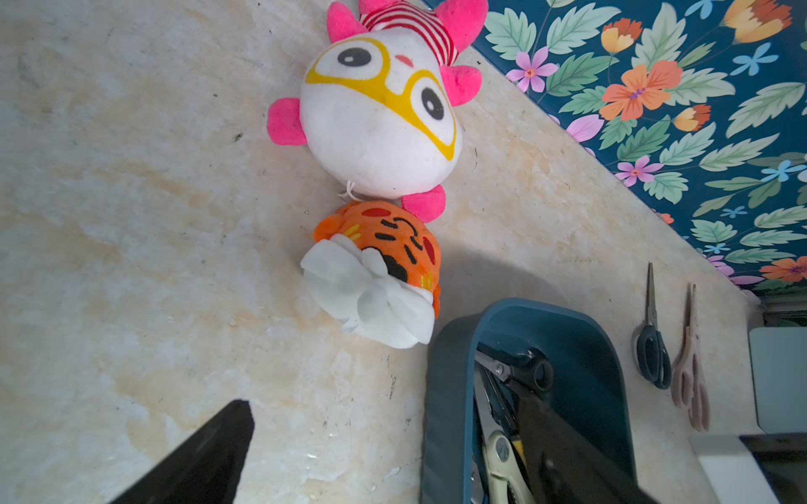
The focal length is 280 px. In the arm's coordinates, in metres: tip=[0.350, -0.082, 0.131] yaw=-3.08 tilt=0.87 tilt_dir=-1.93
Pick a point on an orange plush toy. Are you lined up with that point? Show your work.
Orange plush toy: pixel (371, 265)
Going straight down, the gripper lands at: (316, 380)
Offset right in the image ≈ 0.012 m
Offset up in the image ≈ 0.062 m
Image right, in the arm's axes = (cos(yaw), sin(yaw)) = (cos(-3.08), sin(-3.08)) = (-0.998, -0.062)
Image up, in the arm's axes = (-sin(yaw), cos(yaw)) = (0.062, -0.998)
Move = offset right × image right + offset up × image up = 0.012 × (-0.998, -0.062) + 0.062 × (0.062, -0.998) = (-0.008, -0.063) m
Goal = tip + move = (0.350, -0.082) + (-0.008, -0.063) = (0.342, -0.145) m
Distance to move = √((-0.008)² + (-0.063)²) = 0.064 m
Lined up (within 0.02 m)? 0.064 ≥ 0.02, so no
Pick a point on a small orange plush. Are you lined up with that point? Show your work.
Small orange plush: pixel (379, 226)
Going straight down, the gripper lands at: (316, 380)
Offset right in the image ≈ 0.022 m
Offset up in the image ≈ 0.091 m
Image right, in the arm's axes = (cos(yaw), sin(yaw)) = (cos(-3.08), sin(-3.08)) = (-0.998, -0.062)
Image up, in the arm's axes = (-sin(yaw), cos(yaw)) = (0.062, -0.998)
Move = offset right × image right + offset up × image up = 0.022 × (-0.998, -0.062) + 0.091 × (0.062, -0.998) = (-0.016, -0.092) m
Goal = tip + move = (0.350, -0.082) + (-0.016, -0.092) = (0.334, -0.174) m
Distance to move = √((-0.016)² + (-0.092)²) = 0.093 m
Lined up (within 0.02 m)? 0.093 ≥ 0.02, so no
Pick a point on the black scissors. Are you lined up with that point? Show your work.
Black scissors: pixel (651, 350)
Going straight down, the gripper lands at: (316, 380)
Offset right in the image ≈ 0.428 m
Offset up in the image ≈ 0.017 m
Image right, in the arm's axes = (cos(yaw), sin(yaw)) = (cos(-3.08), sin(-3.08)) = (-0.998, -0.062)
Image up, in the arm's axes = (-sin(yaw), cos(yaw)) = (0.062, -0.998)
Move = offset right × image right + offset up × image up = 0.428 × (-0.998, -0.062) + 0.017 × (0.062, -0.998) = (-0.426, -0.044) m
Goal = tip + move = (0.350, -0.082) + (-0.426, -0.044) = (-0.076, -0.126) m
Distance to move = √((-0.426)² + (-0.044)²) = 0.428 m
Lined up (within 0.02 m)? 0.428 ≥ 0.02, so no
